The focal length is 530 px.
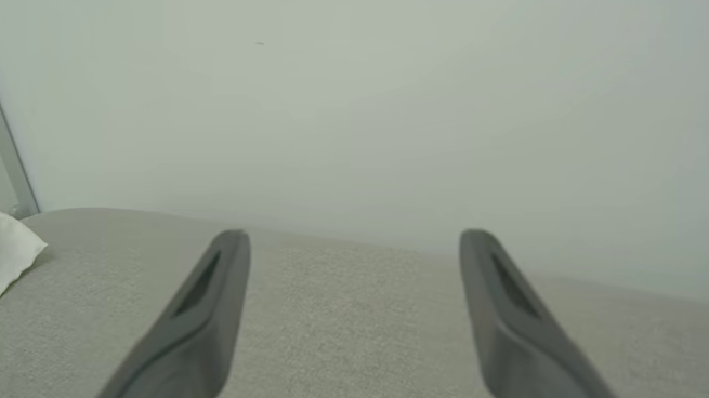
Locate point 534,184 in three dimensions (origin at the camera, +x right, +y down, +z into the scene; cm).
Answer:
(19.4, -1.6, 57.3)

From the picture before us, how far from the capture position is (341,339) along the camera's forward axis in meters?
0.342

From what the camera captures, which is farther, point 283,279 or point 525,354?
point 283,279

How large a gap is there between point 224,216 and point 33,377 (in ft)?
1.605

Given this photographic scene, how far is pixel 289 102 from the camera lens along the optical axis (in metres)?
0.678

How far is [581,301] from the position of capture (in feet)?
1.220

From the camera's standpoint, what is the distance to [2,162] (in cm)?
98.4

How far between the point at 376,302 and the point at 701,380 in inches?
7.97

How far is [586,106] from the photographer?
521 mm

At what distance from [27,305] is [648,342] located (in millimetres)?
457

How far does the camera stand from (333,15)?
606 millimetres

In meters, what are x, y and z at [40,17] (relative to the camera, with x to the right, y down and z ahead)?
(-0.500, -0.289, 0.831)

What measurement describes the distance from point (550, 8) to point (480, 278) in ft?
1.586

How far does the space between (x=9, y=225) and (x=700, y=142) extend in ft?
2.125

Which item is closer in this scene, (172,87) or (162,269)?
(162,269)

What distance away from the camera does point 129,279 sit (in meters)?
0.444

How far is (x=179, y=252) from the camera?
49.3cm

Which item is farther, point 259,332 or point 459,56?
point 459,56

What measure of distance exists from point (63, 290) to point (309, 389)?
261 mm

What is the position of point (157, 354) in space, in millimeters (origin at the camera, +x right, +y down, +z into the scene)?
(-29, 23, 77)

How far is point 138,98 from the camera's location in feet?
2.633

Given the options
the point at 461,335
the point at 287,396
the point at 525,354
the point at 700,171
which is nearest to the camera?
the point at 525,354

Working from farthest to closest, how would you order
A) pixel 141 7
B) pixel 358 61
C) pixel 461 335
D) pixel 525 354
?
pixel 141 7 > pixel 358 61 > pixel 461 335 > pixel 525 354
